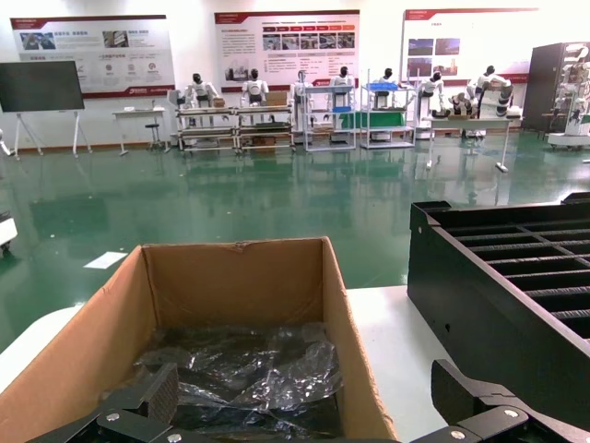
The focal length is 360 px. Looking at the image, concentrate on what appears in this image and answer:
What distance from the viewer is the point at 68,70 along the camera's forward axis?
6.151 metres

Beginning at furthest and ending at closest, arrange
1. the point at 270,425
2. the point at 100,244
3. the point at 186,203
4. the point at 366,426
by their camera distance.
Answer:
the point at 186,203
the point at 100,244
the point at 270,425
the point at 366,426

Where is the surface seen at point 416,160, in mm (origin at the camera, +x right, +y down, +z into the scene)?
(1874, -905, 5472)

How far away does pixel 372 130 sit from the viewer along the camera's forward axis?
6.268 m

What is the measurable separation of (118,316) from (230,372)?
144 mm

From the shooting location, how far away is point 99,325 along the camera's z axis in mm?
346

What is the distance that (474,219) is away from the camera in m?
0.574

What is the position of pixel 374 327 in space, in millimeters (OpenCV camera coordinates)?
(125, 163, 548)

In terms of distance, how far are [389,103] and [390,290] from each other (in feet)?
20.676

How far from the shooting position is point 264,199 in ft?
12.650

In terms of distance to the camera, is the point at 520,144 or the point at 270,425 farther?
the point at 520,144

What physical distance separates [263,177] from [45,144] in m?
4.577

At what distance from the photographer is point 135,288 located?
43.0cm

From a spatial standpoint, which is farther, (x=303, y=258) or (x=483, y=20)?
(x=483, y=20)

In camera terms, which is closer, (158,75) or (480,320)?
(480,320)

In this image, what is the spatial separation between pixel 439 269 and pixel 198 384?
0.339 meters

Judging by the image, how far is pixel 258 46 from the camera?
22.090 feet

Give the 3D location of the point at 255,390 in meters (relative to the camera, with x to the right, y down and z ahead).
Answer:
(-0.041, 0.190, 0.401)

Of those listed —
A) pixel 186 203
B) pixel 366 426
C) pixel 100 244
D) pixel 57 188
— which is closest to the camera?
pixel 366 426

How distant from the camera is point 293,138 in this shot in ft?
21.881

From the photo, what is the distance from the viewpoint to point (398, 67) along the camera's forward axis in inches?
270.16

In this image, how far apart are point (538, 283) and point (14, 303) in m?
2.517

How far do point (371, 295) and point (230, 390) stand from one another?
1.031 feet
